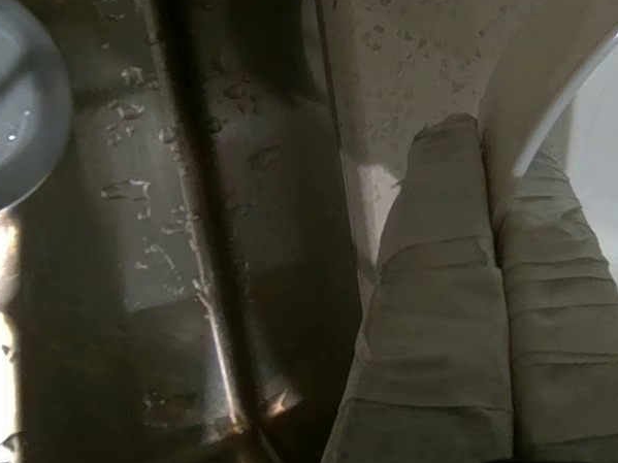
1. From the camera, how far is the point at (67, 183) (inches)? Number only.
15.1
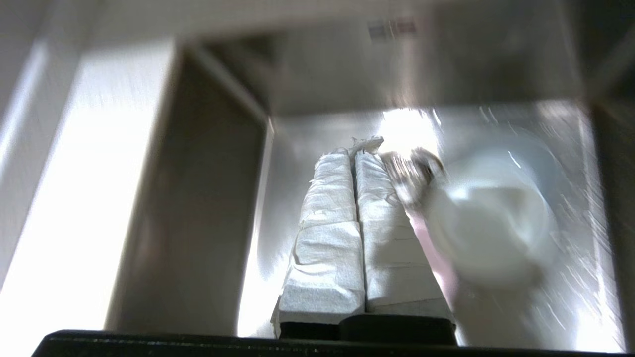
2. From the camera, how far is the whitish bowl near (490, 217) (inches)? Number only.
14.2
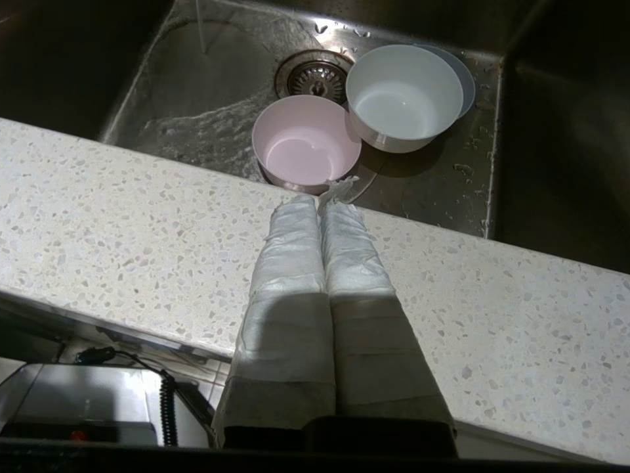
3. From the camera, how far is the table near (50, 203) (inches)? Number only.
8.7
